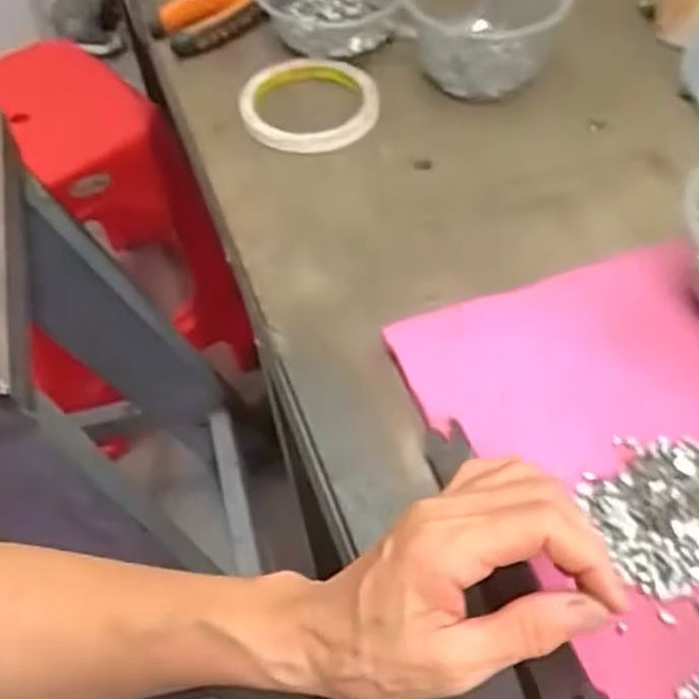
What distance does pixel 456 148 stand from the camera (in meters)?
0.546

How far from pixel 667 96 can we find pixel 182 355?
23.63 inches

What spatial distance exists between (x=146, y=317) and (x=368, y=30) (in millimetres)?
418

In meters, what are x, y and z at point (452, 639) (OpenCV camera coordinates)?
(0.038, 0.106, 0.278)

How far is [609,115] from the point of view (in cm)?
56.9

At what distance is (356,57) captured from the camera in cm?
60.4

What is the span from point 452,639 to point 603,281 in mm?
247

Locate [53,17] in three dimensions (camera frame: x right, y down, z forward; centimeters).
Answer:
(-57.3, -64.1, 160.8)

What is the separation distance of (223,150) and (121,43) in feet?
3.873

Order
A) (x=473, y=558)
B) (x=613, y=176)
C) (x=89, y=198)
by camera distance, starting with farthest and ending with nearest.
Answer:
(x=89, y=198) > (x=613, y=176) > (x=473, y=558)

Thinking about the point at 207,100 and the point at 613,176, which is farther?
the point at 207,100

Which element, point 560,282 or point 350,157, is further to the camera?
point 350,157

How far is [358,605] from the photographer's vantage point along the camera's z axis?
0.952 ft

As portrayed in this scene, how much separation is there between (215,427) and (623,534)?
774mm

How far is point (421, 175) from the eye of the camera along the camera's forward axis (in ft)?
1.726

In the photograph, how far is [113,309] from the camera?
0.861 m

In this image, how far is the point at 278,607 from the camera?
0.312 meters

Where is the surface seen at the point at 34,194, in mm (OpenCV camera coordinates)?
(-284, -139, 736)

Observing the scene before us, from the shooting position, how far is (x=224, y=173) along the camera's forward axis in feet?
1.735

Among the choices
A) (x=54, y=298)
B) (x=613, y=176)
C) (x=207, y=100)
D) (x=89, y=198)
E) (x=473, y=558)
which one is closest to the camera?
(x=473, y=558)

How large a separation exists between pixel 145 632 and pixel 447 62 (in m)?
0.456

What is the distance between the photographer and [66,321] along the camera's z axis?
89.3 cm
